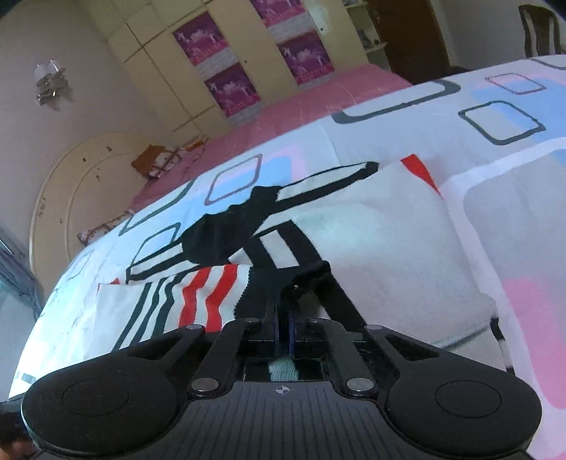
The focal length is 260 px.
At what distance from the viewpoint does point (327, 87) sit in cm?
146.5

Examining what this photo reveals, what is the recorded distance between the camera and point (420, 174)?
22.6 cm

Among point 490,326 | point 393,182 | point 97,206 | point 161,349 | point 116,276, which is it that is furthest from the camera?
point 97,206

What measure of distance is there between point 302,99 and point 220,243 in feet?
4.975

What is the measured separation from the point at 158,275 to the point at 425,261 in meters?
0.322

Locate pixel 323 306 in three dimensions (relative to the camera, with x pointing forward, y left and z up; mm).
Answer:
(163, -25, -39)

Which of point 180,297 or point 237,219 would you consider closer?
point 180,297

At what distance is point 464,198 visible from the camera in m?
0.186

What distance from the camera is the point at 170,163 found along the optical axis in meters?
1.794

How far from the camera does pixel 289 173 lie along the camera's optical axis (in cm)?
35.9

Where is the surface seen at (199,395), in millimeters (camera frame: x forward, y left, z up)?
(53, 20, -35)

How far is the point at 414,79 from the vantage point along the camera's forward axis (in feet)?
7.337

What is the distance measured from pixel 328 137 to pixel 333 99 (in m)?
1.048

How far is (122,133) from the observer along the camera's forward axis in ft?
5.374

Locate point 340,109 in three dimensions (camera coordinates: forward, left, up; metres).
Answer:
(1.086, -0.257, 0.625)

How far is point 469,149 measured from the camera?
8.91 inches

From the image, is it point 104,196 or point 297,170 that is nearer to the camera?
point 297,170

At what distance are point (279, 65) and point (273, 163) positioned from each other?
2.136 metres

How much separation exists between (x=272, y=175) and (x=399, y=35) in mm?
2957

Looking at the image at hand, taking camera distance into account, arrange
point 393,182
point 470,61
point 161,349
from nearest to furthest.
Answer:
point 161,349, point 393,182, point 470,61

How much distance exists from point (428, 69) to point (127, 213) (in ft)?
10.807

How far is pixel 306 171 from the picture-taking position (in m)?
0.340

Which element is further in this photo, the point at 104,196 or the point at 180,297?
the point at 104,196
